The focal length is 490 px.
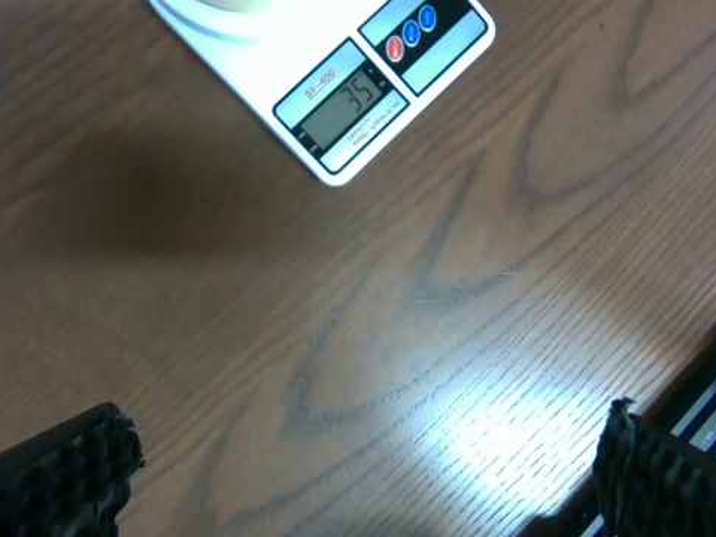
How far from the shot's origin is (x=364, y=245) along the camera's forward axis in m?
0.313

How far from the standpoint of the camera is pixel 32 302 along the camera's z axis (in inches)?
11.90

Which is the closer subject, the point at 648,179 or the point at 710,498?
the point at 710,498

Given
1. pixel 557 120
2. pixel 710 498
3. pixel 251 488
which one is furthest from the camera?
pixel 557 120

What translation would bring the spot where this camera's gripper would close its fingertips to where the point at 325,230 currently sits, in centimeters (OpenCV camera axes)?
(-2.2, -5.8, 21.7)

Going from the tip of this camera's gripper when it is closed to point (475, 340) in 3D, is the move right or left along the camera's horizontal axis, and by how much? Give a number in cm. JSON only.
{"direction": "right", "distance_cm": 7.4}

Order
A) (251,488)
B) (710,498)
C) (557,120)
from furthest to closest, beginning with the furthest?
(557,120), (251,488), (710,498)

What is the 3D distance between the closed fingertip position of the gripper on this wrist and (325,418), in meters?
0.221

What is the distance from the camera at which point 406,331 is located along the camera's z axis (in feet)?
1.021

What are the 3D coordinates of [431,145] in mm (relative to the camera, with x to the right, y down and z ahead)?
(49, -81, 318)

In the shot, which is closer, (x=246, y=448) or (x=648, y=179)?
(x=246, y=448)

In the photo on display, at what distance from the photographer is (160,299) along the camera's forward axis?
1.003ft

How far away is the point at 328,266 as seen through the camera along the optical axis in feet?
1.021

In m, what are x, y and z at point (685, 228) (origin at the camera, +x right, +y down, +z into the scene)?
(0.224, -0.027, 0.323)

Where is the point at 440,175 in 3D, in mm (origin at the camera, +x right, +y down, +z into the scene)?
(55, -61, 317)

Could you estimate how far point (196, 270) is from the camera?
12.10 inches

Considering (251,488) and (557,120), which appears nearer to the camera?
(251,488)

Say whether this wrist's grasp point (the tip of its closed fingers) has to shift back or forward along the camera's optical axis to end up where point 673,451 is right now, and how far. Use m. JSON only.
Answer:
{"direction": "back", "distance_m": 0.022}

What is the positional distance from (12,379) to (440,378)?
0.869 feet

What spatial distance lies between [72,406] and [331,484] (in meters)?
0.167

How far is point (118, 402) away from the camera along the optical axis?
301mm

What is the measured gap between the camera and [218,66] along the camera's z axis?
29.1cm

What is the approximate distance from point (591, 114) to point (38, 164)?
36.2 centimetres

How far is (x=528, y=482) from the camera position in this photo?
30.9cm

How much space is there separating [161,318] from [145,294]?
0.059 ft

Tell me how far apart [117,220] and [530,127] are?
275 mm

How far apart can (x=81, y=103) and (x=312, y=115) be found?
0.488 ft
